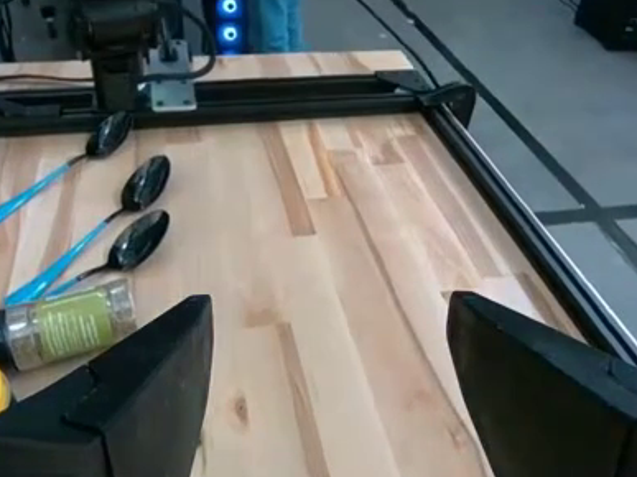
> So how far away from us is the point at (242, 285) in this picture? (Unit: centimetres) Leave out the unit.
44
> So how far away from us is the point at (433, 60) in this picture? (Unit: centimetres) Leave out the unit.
287
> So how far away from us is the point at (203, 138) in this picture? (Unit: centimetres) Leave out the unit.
60
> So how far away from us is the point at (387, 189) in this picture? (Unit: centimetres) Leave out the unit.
56
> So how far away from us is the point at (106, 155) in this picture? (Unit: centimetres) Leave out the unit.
55
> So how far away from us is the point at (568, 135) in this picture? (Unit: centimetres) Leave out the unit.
239
